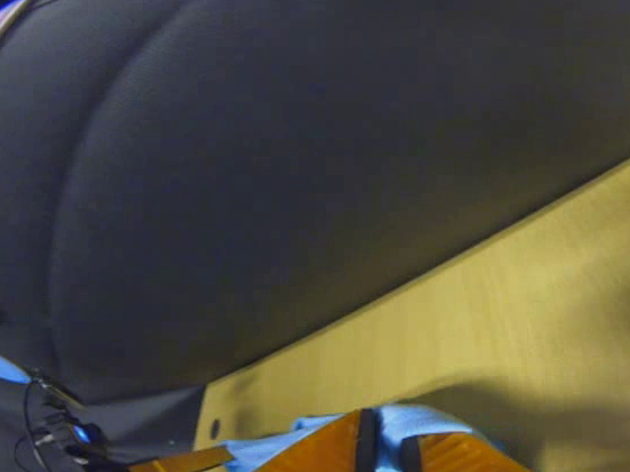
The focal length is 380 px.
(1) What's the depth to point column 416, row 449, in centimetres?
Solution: 9.2 cm.
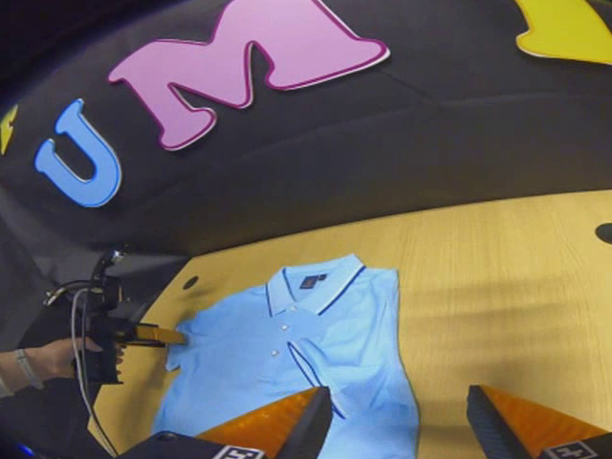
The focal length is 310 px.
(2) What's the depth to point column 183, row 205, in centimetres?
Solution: 62.9 cm.
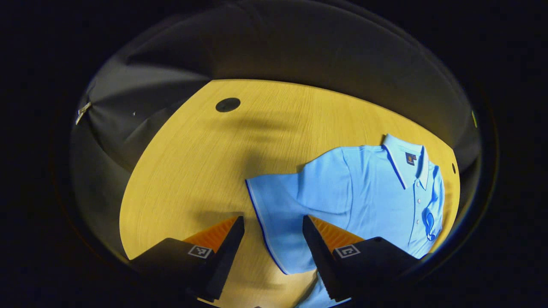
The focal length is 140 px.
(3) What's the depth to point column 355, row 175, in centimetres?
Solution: 17.6 cm.
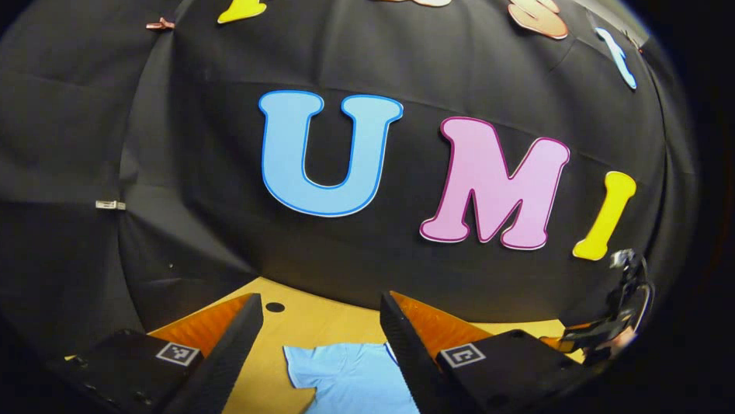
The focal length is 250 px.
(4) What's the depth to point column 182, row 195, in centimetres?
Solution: 61.2 cm.
